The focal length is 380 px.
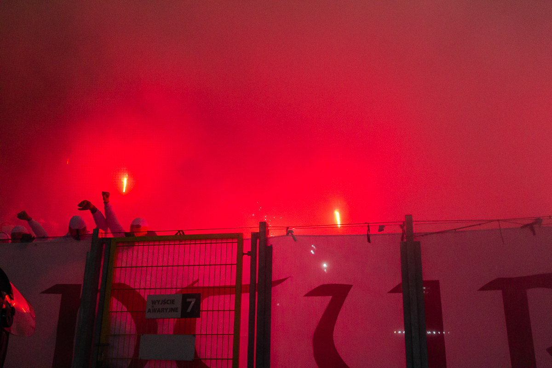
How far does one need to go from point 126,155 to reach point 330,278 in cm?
517

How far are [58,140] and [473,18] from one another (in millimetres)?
7331

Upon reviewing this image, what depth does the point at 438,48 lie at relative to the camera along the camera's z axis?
19.7ft

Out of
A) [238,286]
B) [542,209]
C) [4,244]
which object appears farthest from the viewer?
[542,209]

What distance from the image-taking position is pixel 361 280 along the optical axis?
9.12 ft

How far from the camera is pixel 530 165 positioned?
5.41m

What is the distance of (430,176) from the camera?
5.84m

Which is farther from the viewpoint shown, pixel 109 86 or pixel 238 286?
pixel 109 86

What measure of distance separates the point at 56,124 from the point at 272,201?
13.9 ft

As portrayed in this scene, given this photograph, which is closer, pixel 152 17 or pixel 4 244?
pixel 4 244

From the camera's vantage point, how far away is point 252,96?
6.64m

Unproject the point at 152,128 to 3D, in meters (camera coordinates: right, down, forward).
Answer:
(-2.25, -1.01, 6.90)

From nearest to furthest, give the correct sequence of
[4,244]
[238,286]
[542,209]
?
[238,286]
[4,244]
[542,209]

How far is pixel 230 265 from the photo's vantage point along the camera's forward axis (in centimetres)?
298

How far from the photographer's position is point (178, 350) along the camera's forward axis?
2.80 meters

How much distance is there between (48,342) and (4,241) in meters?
1.27

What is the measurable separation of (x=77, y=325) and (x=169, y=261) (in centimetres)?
94

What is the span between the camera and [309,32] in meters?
6.48

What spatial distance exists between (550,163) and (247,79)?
188 inches

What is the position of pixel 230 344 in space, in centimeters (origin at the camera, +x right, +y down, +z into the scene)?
(-34, 119, 281)

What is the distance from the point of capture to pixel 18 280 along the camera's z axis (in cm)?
333

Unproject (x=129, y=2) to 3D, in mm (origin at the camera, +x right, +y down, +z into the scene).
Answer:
(-2634, -3273, 6863)
